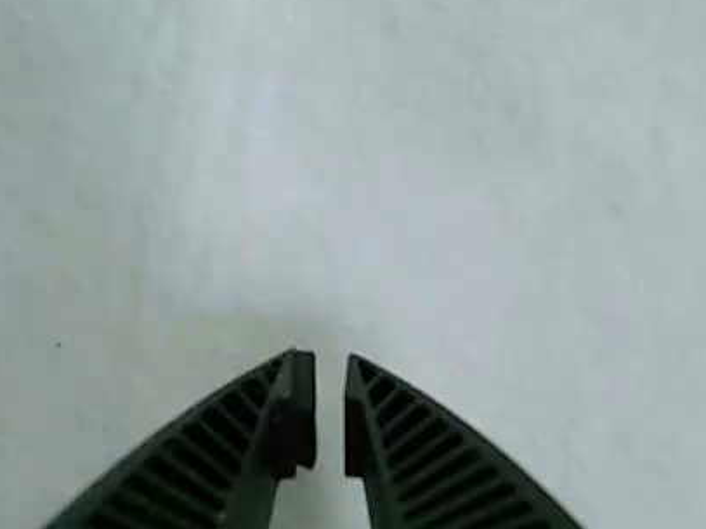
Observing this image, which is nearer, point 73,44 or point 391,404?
point 391,404

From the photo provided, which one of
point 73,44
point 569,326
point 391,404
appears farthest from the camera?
point 73,44

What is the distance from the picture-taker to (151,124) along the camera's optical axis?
156 mm

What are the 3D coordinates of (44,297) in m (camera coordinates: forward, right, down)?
(0.156, -0.062, 0.007)

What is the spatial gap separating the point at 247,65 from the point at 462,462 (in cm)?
9.0

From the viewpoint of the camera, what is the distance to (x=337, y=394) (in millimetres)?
143

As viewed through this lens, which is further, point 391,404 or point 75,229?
point 75,229

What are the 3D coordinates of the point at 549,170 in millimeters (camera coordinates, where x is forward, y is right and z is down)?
(140, 35, -17)

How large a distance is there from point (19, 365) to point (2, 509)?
2.8 centimetres

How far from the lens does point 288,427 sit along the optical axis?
117 mm

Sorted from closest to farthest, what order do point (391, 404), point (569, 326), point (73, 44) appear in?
point (391, 404), point (569, 326), point (73, 44)

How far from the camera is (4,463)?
6.05 inches

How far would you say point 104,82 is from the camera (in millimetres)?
160

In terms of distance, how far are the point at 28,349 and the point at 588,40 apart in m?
0.12

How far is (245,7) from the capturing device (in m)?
0.15

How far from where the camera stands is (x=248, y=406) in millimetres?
117

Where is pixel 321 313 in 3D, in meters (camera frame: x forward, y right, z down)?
(0.145, -0.006, 0.009)

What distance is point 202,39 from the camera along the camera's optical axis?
0.513 feet

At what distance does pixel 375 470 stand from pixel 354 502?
0.135 ft

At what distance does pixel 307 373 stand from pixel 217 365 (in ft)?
0.09

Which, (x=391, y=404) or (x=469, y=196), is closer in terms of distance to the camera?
(x=391, y=404)

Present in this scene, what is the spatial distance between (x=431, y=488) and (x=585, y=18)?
0.09 metres

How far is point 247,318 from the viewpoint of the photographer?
14.7cm
